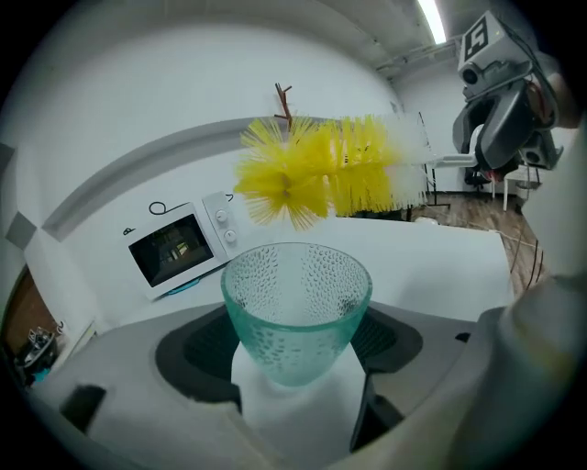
Q: How much farther from the camera is the surface at column 218, row 199 than the surface at column 338, row 258 (mm)?
A: 338
Q: State how much farther from the camera the surface at column 202, row 195 is than the surface at column 345, row 230. In mm, please.
A: 311
Q: The surface at column 222, row 313 — depth (mm)?
A: 62
Q: depth from camera for the surface at column 235, row 138
In mm, please.
A: 798
Q: From where this photo was taken, how far away is the surface at column 236, row 216 (mm)?
A: 867
Q: dist the surface at column 235, row 138 to the surface at column 236, row 216 (mm)?
A: 546
